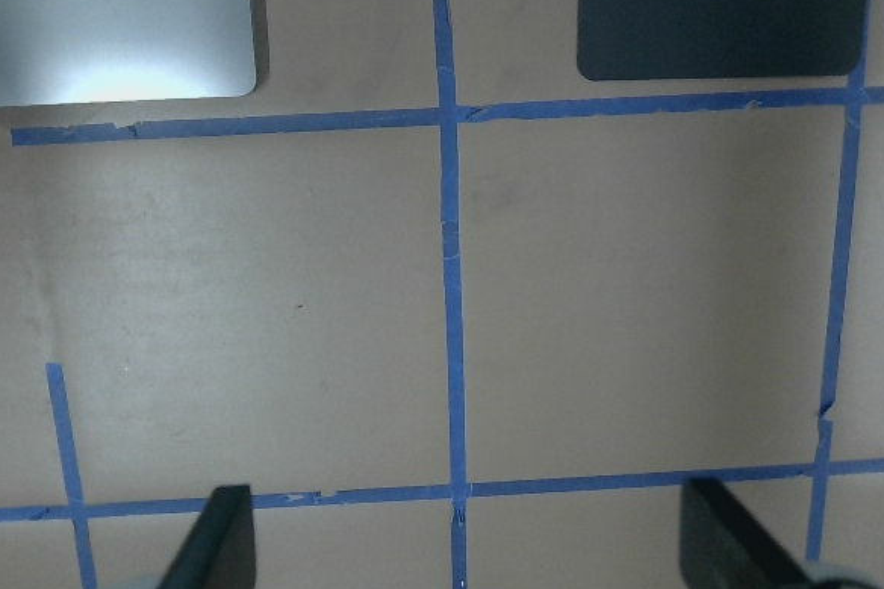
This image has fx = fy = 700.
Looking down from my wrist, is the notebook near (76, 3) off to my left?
yes
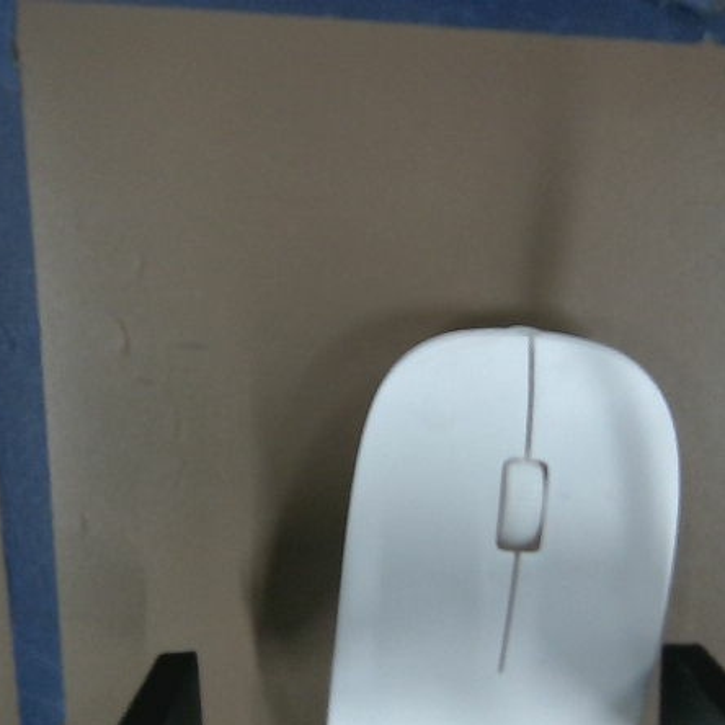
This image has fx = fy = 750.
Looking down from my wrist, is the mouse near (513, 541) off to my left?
no
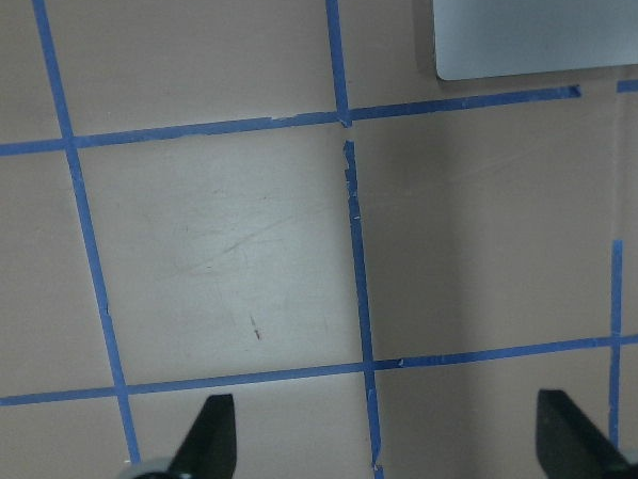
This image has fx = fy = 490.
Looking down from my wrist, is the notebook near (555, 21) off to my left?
no
